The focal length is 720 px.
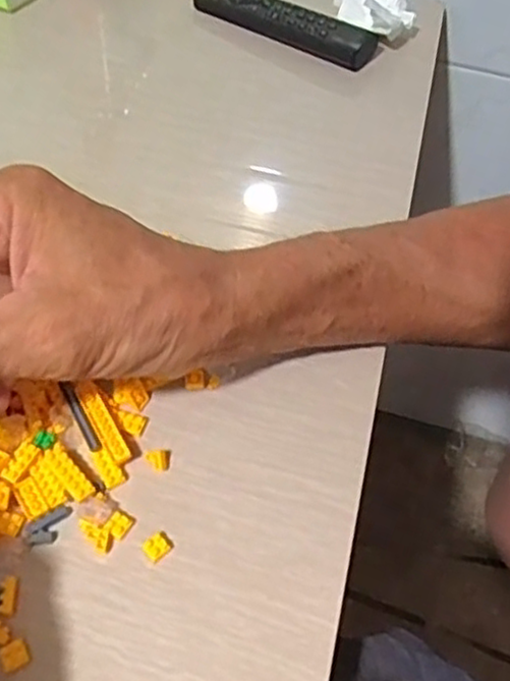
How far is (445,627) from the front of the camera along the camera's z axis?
884 mm

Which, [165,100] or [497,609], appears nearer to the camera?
[165,100]

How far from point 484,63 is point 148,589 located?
562mm

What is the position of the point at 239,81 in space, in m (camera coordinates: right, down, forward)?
(-0.011, -0.185, 0.492)

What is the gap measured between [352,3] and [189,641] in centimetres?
46.8

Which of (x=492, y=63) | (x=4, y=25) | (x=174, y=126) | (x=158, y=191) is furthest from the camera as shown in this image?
(x=492, y=63)

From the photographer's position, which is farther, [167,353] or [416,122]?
[416,122]

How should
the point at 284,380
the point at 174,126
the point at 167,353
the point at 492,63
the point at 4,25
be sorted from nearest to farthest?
the point at 167,353, the point at 284,380, the point at 174,126, the point at 4,25, the point at 492,63

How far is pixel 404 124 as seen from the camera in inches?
18.53

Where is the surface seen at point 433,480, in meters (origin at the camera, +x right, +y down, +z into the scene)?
(0.247, 0.190, 1.009)

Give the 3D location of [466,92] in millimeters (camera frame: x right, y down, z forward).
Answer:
(205, -240, 660)

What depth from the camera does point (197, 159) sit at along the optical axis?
0.43 metres

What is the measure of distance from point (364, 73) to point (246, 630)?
1.286 ft

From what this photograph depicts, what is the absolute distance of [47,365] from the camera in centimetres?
23.5

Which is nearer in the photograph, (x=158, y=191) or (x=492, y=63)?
(x=158, y=191)

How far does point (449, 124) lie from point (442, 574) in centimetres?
55.8

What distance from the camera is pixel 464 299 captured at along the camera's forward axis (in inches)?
12.57

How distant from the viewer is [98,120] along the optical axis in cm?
44.5

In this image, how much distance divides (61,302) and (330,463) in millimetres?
134

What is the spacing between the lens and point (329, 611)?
10.71 inches

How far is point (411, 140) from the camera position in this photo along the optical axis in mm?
456

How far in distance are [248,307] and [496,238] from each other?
5.32 inches

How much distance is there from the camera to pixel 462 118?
2.242 ft
